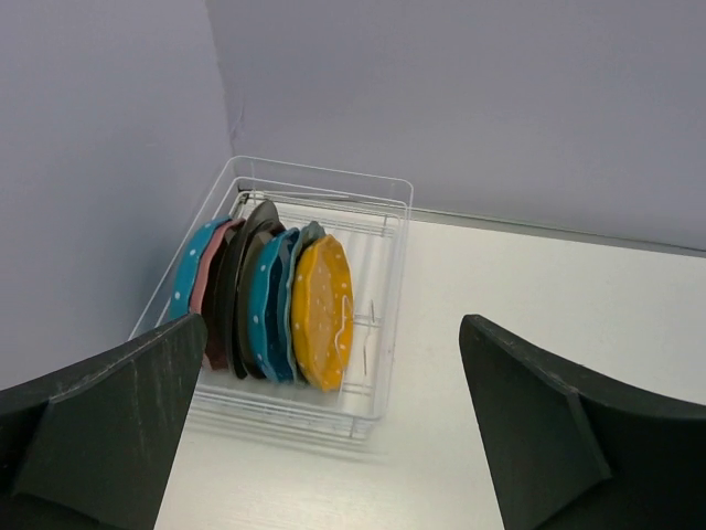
To be level with the bright blue plate at (x=188, y=271), the gripper must still advance 21.0 cm.
Measured against the claw, the bright blue plate at (x=188, y=271) lies left.
